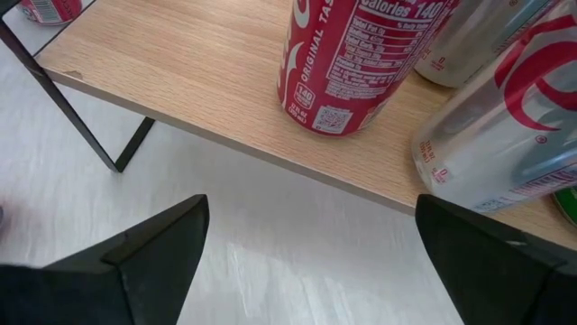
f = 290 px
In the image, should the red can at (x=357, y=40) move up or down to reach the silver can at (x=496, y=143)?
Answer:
Down
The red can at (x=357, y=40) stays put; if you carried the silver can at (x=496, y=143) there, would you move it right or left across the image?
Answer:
Left
